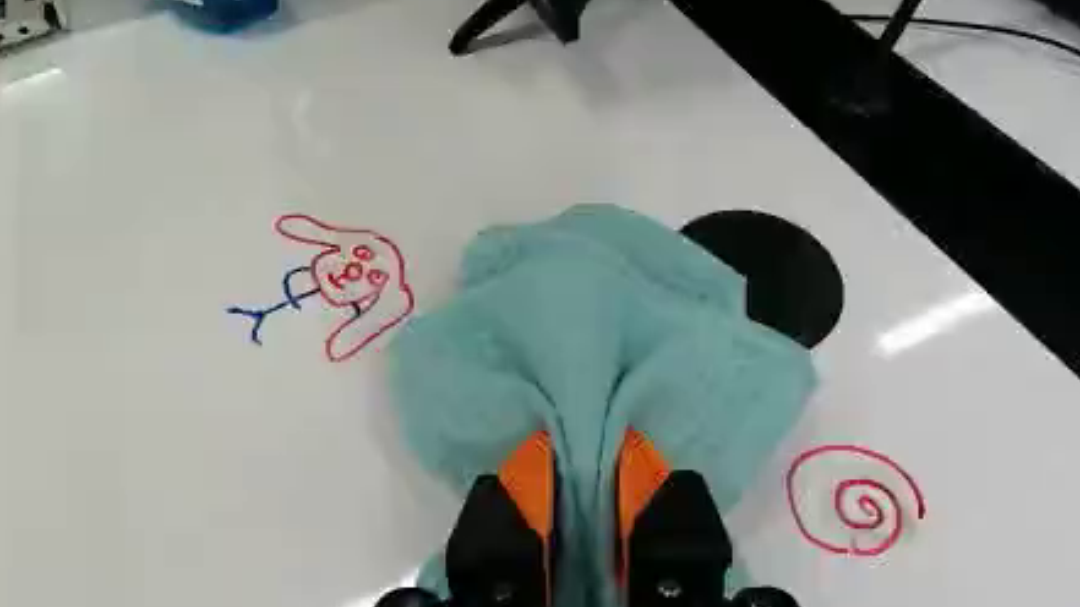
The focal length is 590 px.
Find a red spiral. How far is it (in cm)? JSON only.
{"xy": [868, 525], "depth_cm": 22.8}
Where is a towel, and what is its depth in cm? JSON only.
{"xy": [601, 329], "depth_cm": 19.7}
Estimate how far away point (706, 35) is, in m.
0.39
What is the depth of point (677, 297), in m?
0.22
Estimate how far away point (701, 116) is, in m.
0.35
